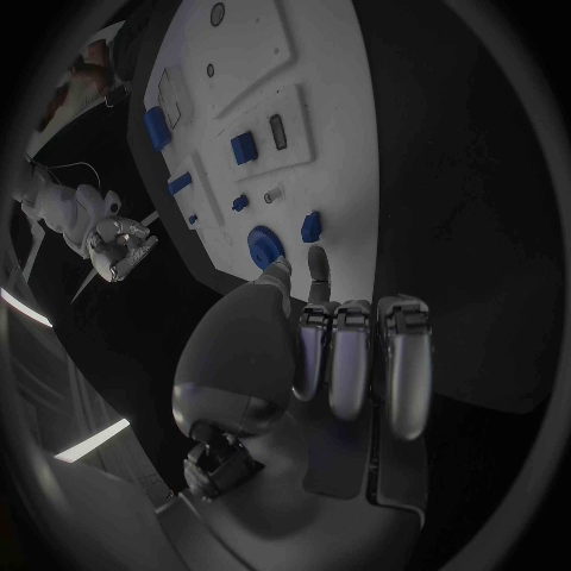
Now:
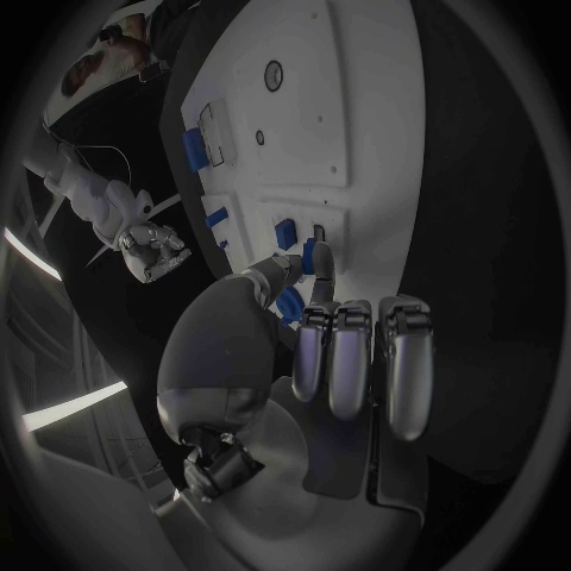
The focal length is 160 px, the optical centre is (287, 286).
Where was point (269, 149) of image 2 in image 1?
[219, 76]
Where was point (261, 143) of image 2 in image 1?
[211, 75]
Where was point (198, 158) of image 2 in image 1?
[159, 134]
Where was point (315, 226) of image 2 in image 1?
[272, 119]
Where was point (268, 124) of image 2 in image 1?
[216, 55]
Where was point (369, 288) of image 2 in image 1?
[345, 165]
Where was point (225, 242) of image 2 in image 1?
[194, 216]
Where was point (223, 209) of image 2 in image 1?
[186, 175]
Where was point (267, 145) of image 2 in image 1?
[216, 74]
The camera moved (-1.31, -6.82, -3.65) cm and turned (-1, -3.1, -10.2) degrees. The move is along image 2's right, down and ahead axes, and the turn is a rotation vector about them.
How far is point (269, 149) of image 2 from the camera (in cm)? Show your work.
Match in image 1: (219, 76)
Lens distortion: too large to triangulate
Depth: about 12.9 cm
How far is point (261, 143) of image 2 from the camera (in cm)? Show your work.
Match in image 1: (211, 75)
Lens distortion: too large to triangulate
Depth: about 13.1 cm
